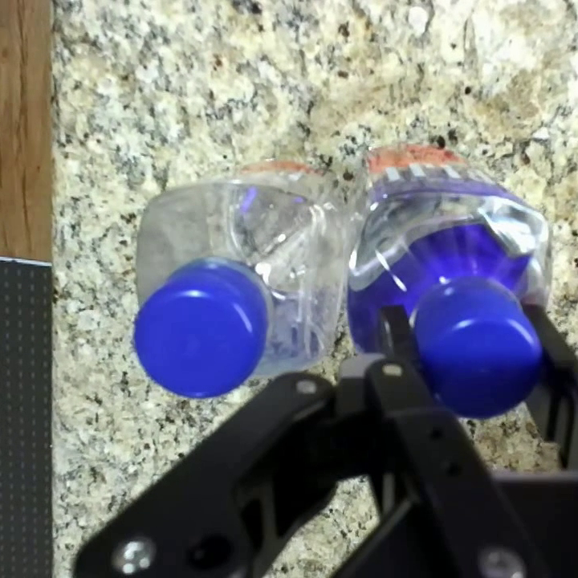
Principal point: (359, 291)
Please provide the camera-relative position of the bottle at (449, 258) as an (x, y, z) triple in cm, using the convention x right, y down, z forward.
2.5, -0.9, 16.4
